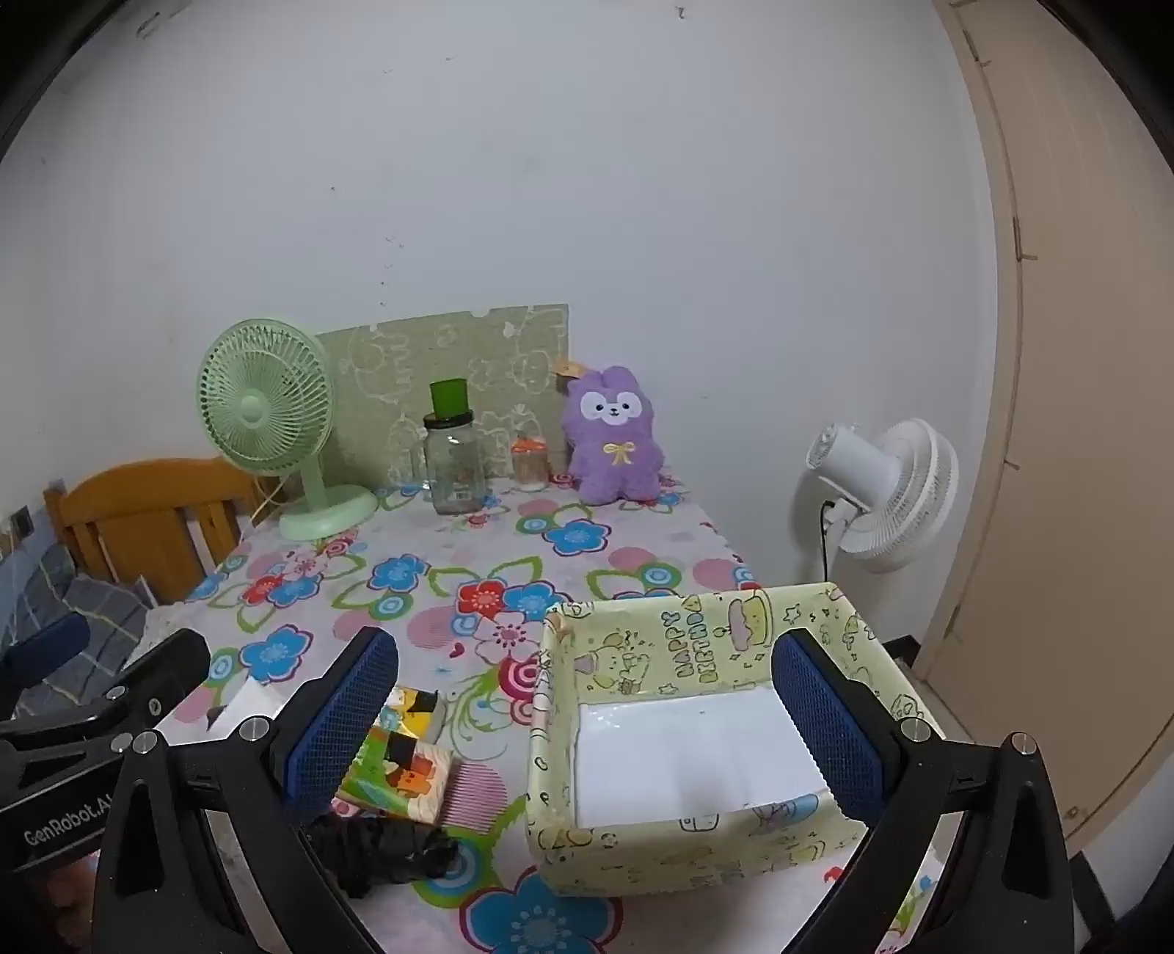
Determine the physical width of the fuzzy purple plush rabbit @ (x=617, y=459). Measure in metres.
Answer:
About 0.119 metres.
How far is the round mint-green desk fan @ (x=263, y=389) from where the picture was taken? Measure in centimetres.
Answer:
About 44.4 centimetres.
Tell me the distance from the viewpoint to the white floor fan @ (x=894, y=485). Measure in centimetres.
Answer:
About 62.6 centimetres.
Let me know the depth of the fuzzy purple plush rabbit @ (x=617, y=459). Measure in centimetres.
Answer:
About 62.6 centimetres.
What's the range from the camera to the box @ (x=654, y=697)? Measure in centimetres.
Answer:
About 29.2 centimetres.
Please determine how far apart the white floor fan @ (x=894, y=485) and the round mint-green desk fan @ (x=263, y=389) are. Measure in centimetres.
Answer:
About 94.0 centimetres.
